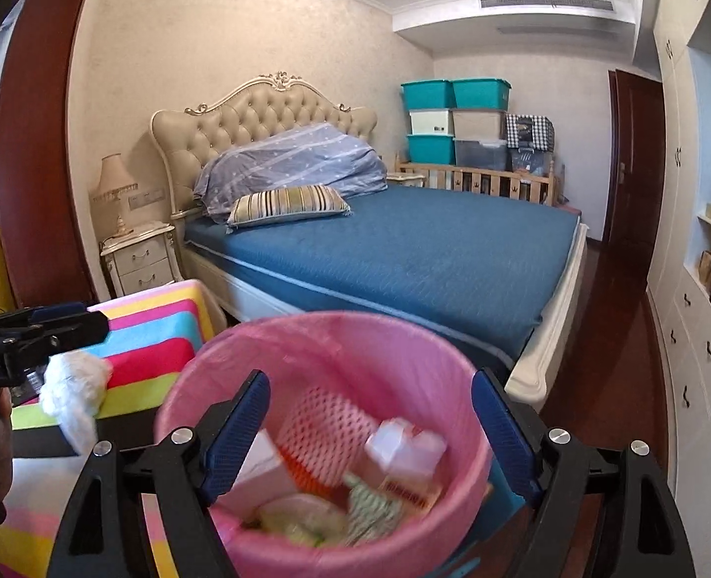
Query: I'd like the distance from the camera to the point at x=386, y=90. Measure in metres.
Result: 2.89 metres
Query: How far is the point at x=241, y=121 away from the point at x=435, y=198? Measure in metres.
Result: 1.46 metres
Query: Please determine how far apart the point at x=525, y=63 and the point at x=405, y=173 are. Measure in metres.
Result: 2.18 metres
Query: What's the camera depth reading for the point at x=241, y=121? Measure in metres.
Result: 1.85 metres
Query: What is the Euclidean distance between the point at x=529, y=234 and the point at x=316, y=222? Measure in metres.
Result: 0.88 metres
